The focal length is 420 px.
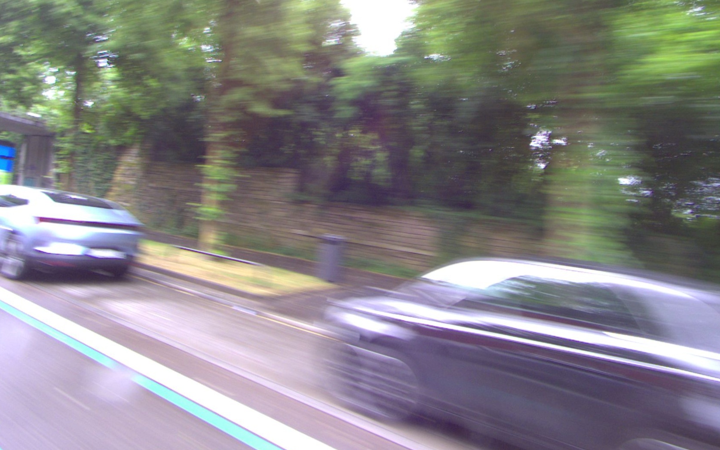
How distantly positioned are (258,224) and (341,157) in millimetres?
4272

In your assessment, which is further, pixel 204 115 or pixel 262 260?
pixel 204 115

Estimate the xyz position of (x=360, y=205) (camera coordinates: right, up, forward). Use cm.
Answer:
(3, 64, 1475)

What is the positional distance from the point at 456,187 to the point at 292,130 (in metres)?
7.75

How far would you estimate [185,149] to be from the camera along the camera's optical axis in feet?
68.6

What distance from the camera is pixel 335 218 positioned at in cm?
1475

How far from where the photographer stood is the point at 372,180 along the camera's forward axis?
15420 mm

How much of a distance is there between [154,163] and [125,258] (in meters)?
15.3

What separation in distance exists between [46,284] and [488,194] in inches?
430

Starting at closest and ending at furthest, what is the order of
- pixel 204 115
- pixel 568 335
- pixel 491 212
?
pixel 568 335, pixel 491 212, pixel 204 115

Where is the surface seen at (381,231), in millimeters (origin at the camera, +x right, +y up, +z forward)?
(694, -199, 13683)

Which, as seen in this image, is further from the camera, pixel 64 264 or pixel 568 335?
pixel 64 264

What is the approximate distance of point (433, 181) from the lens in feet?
51.1

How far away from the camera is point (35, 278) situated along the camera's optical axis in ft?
25.0

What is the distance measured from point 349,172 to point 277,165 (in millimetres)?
3849

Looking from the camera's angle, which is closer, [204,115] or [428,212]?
[428,212]

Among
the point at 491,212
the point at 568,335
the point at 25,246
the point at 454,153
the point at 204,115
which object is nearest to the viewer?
the point at 568,335

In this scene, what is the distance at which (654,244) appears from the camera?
9.62 meters

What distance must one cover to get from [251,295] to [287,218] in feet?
28.2

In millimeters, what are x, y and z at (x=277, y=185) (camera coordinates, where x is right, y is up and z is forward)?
(-3177, 1492, 16551)

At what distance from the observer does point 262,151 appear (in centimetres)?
2080

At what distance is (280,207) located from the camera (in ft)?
53.3

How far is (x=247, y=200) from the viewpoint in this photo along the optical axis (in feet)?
56.7
